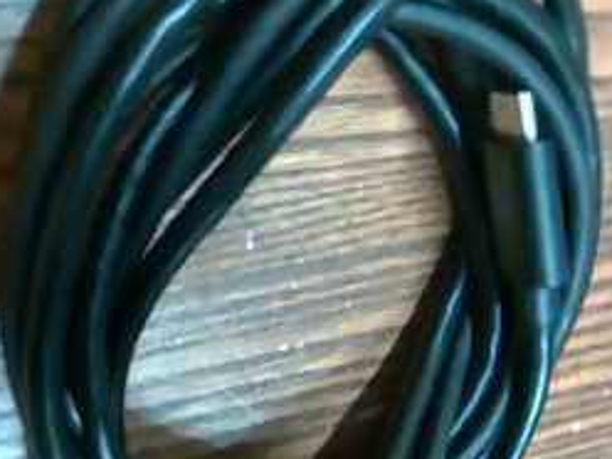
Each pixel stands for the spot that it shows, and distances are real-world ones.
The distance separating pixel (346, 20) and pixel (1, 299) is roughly 2.4 inches.
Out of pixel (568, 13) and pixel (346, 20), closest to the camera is pixel (346, 20).
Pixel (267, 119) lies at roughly 4.4 inches from the camera.
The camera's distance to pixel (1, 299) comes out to 4.3 inches.
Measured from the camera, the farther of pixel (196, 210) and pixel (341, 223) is pixel (341, 223).
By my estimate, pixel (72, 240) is 4.1 inches from the camera.
